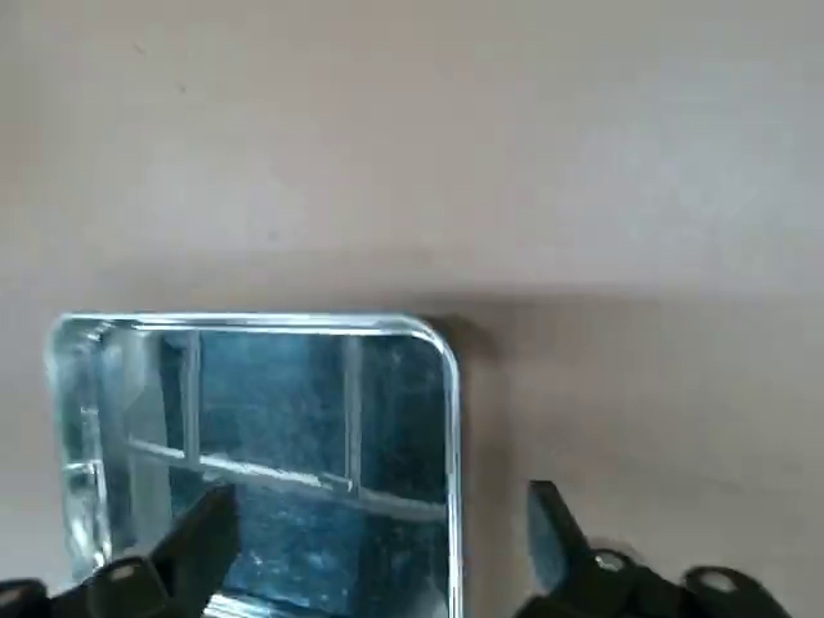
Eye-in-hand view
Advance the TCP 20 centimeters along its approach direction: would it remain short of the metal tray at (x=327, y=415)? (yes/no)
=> No.
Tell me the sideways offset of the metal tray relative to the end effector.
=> 3.8 centimeters left.
